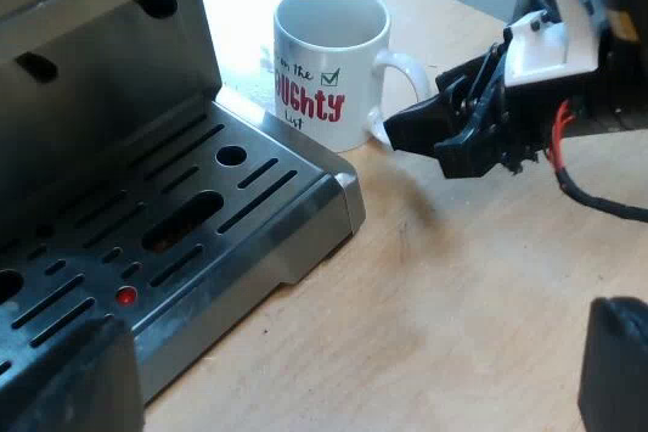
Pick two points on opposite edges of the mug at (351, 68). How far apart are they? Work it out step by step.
Real size ≈ 10.2 cm
Edge pixels: (275, 68), (422, 68)
Apparent size = 422 - 275 = 147 px
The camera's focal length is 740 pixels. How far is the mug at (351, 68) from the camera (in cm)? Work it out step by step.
Depth = focal length · real size / apparent size = 740 · 10.2 / 147 = 51.3 cm
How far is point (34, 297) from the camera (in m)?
0.381
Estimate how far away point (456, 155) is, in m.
0.375
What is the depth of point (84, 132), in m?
0.427
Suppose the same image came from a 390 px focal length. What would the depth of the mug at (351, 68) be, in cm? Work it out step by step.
Depth = focal length · real size / apparent size = 390 · 10.2 / 147 = 27.1 cm
